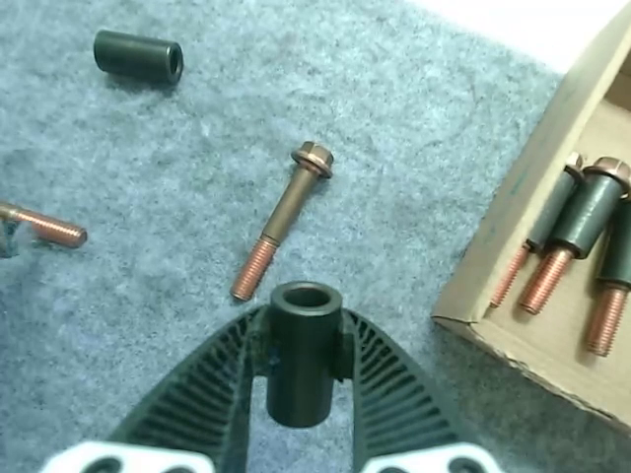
depth at the spot at x=316, y=310: 11.7 centimetres
the spot at x=236, y=281 distance from viewpoint: 19.3 centimetres
camera-to-spot at x=139, y=134 distance: 20.7 centimetres
the spot at x=136, y=202 observed depth: 20.2 centimetres
measured depth of the spot at x=274, y=379: 12.3 centimetres
the spot at x=460, y=268 distance to camera: 19.0 centimetres
